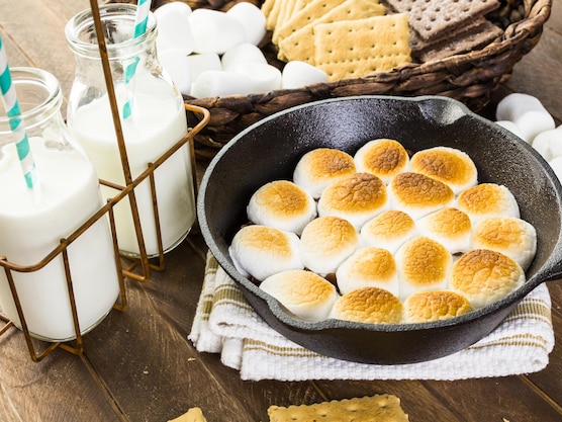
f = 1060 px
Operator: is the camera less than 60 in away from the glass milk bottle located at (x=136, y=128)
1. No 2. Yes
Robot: 2. Yes
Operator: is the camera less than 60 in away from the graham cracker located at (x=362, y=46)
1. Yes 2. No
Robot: 1. Yes
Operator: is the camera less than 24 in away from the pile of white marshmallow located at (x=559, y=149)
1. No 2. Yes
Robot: 1. No
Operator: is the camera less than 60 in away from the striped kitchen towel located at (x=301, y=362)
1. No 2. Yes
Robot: 2. Yes
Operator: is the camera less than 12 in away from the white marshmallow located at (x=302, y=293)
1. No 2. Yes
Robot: 1. No
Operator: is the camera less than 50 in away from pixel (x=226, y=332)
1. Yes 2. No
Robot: 1. Yes
